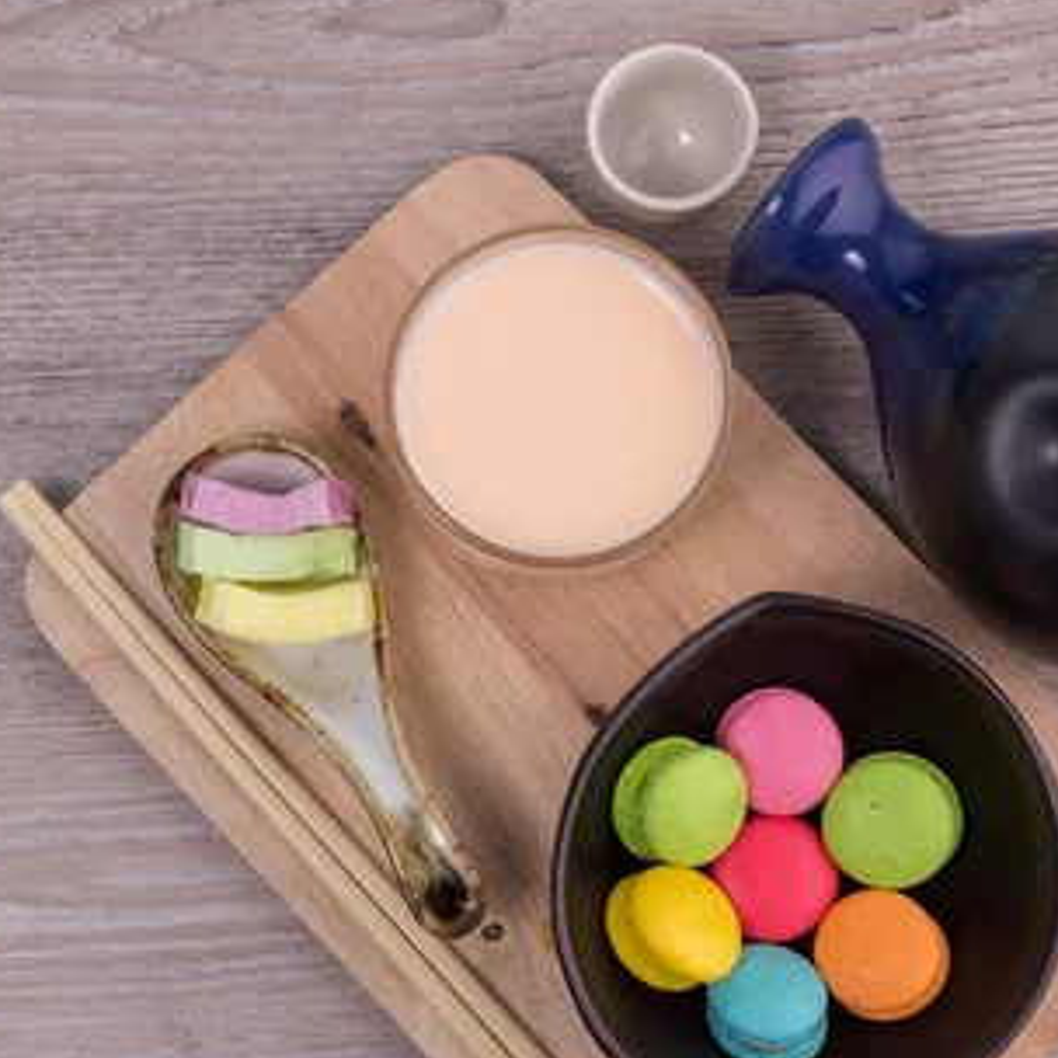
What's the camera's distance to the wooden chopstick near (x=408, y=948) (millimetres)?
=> ~571 millimetres.
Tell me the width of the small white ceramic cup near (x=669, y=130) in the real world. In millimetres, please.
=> ~39 millimetres.
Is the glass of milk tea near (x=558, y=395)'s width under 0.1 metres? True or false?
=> True.
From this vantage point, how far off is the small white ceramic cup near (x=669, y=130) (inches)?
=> ~24.1 inches.
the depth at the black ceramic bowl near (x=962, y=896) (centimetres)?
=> ~56.1 centimetres.
